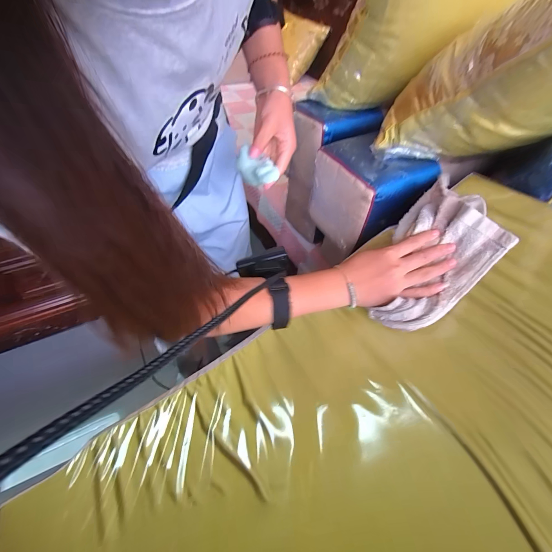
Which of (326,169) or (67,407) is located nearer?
(326,169)

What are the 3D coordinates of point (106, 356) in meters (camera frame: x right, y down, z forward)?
(-0.790, 0.376, 1.293)

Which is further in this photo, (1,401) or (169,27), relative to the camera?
(1,401)

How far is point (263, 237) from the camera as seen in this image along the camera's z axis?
96.9 centimetres

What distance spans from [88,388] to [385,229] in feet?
4.444

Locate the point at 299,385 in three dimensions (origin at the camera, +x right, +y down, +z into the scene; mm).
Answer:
(34, 157, 399)

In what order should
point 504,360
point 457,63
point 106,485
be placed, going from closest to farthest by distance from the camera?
point 504,360 → point 457,63 → point 106,485

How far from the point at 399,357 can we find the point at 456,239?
177mm

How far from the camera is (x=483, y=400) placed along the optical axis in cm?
28.4

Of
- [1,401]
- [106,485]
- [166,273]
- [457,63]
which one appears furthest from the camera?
[1,401]

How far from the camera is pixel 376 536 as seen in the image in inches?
11.29

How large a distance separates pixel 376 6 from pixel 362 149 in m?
0.199

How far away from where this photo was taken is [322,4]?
4.740 ft

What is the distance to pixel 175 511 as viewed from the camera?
36.7 cm

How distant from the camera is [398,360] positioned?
34.5 centimetres

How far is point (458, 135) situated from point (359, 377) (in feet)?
1.183

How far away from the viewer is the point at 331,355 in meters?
0.393

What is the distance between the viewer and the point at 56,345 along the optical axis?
1173 mm

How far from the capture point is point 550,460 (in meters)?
0.242

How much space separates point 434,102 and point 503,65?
9.5cm

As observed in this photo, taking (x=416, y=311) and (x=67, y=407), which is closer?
(x=416, y=311)

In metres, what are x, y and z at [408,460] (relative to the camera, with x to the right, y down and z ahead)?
(0.144, 0.202, 0.302)

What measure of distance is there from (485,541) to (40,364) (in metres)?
1.410
